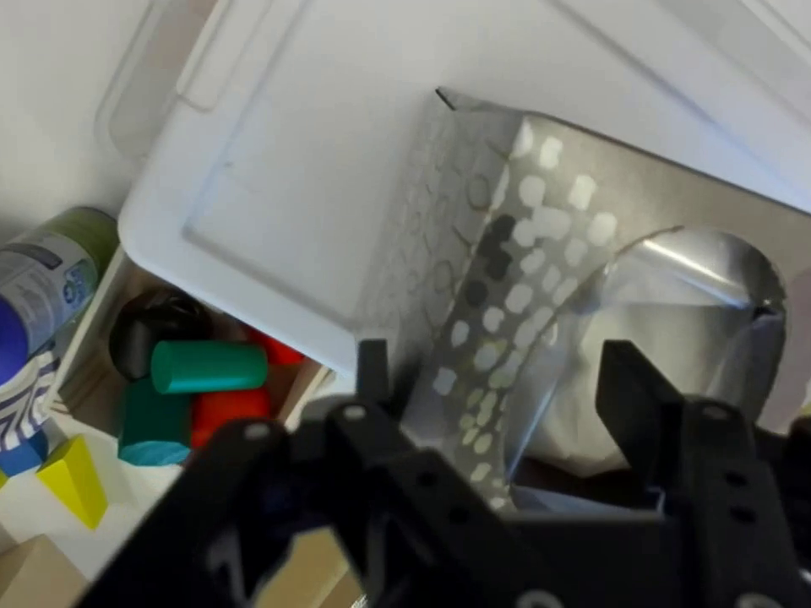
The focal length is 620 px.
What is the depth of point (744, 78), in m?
0.24
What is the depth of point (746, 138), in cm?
25.0
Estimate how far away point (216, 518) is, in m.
0.09
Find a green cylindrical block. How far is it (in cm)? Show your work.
Pixel: (200, 366)
Edge pixels: (150, 368), (267, 365)
Size in the image = √((267 - 150)² + (368 - 365)²) = 117 px
Physical size ≈ 6.5 cm
Distance from the camera = focal length × physical size / size in the image = 620 × 6.5 / 117 = 34.4 cm
